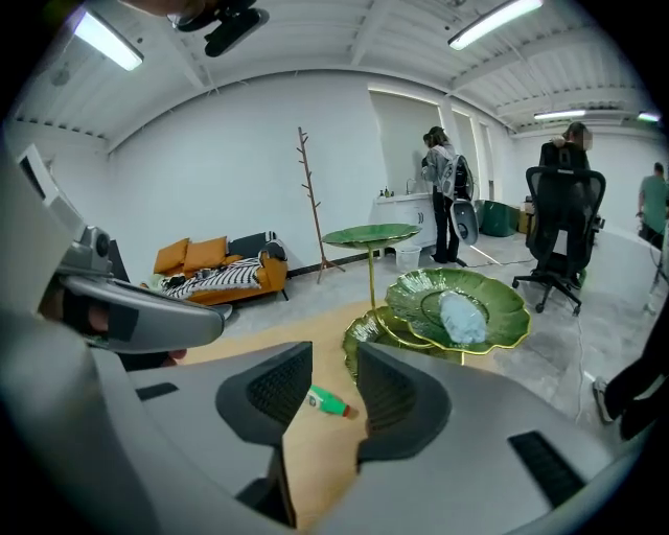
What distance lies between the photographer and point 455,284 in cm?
23.5

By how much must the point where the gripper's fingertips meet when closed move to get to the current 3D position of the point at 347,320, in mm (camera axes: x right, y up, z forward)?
(51, -107, 343)

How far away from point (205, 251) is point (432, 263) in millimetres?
2686

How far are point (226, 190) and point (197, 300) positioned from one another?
1313mm

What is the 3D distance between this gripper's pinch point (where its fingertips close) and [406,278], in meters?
0.206

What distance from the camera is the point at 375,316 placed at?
327 mm

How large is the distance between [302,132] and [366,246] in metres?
2.172

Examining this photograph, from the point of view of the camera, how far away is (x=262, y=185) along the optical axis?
5.586 feet

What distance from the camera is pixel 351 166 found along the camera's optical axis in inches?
72.71

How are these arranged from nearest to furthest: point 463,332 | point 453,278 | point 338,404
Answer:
point 463,332 → point 338,404 → point 453,278

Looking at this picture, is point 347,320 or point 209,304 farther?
point 209,304

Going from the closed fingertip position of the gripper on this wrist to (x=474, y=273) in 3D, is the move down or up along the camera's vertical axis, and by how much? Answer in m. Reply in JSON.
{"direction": "up", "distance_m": 0.040}

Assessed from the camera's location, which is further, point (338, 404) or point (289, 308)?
point (289, 308)

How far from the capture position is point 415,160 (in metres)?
1.977

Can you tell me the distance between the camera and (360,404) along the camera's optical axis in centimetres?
22.2

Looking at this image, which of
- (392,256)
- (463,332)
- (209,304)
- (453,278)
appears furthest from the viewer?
(392,256)

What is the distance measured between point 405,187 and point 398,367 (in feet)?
8.317

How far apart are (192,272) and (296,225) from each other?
4.544 ft

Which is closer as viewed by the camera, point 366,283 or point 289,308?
point 289,308

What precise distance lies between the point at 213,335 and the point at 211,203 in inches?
88.36

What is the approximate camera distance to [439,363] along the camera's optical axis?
64 mm

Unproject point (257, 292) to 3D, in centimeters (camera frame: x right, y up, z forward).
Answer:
(-69.7, -24.3, 137.9)

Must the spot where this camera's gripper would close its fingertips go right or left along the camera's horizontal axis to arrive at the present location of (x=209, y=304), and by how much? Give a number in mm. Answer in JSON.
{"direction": "left", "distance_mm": 1233}

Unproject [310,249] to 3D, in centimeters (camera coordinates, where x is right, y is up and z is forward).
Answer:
(-28.8, 22.2, 207.2)

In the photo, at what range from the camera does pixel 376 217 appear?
81.87 inches

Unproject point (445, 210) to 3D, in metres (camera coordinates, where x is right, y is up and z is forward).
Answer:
(1.182, 0.580, 1.397)

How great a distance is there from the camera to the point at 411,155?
1944 millimetres
